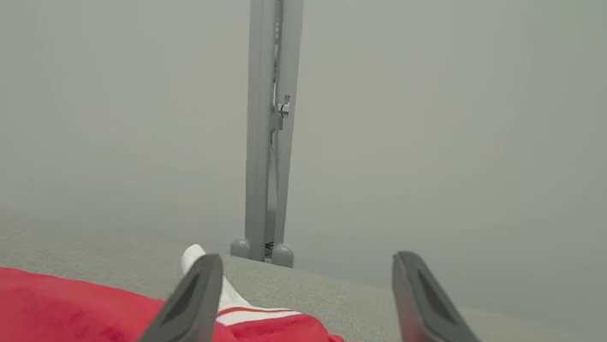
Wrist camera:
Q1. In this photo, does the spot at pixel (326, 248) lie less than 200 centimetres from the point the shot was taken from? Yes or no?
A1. yes

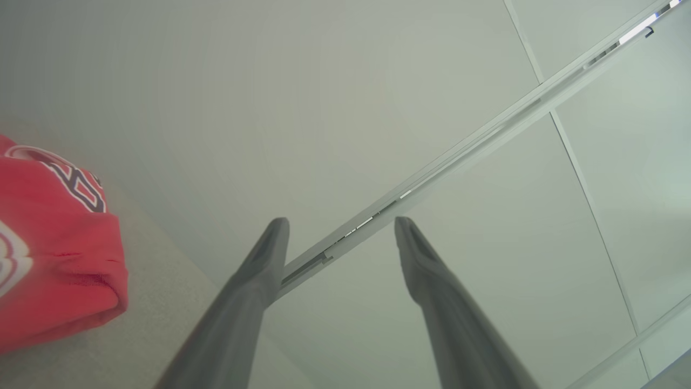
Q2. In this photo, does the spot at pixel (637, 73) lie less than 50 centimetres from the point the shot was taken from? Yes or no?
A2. no

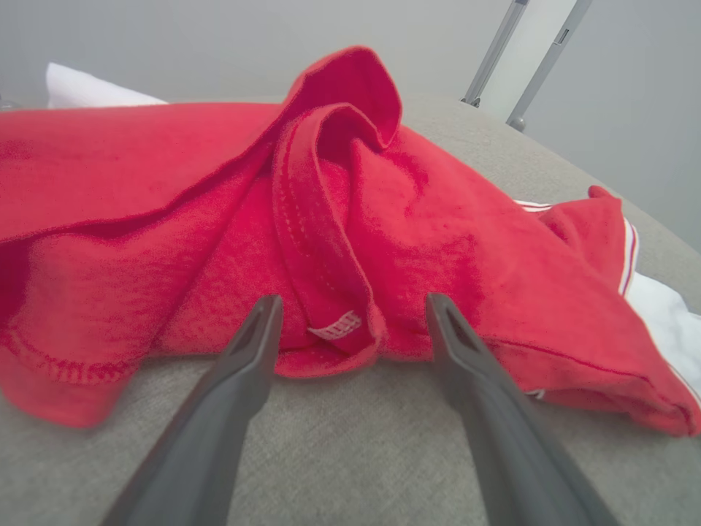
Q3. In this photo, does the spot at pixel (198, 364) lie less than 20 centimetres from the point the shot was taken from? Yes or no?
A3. yes

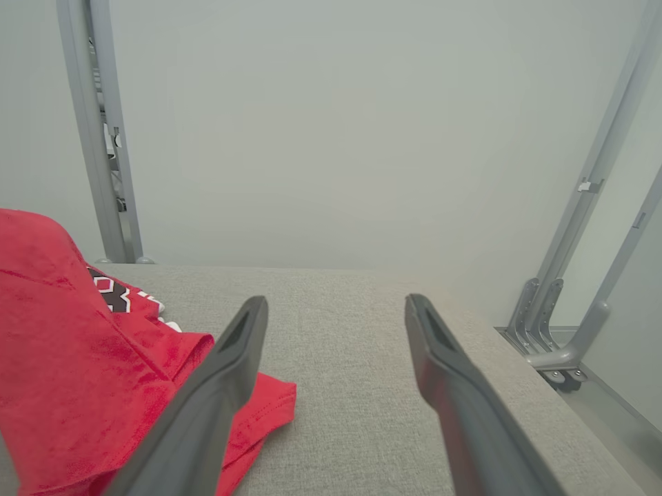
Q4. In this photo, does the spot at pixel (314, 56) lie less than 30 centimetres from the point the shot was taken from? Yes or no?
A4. no

